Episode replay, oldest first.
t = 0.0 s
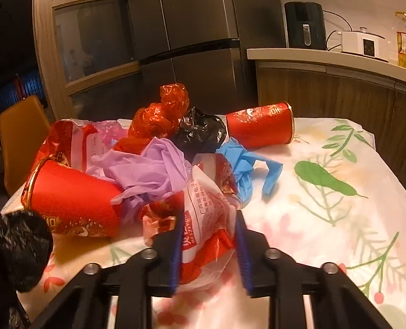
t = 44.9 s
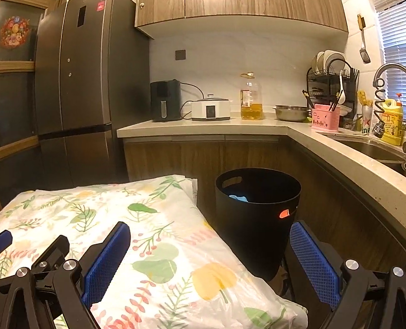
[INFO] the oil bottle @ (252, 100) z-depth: 129 cm
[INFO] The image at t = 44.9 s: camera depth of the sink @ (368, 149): 75 cm
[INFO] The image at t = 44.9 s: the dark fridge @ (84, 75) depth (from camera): 90 cm
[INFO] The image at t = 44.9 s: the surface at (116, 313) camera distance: 22 cm
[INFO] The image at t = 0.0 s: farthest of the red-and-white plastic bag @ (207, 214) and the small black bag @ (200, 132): The small black bag
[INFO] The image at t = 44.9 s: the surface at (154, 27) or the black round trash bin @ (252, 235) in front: The black round trash bin @ (252, 235)
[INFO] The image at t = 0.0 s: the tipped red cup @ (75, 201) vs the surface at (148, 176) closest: The tipped red cup @ (75, 201)
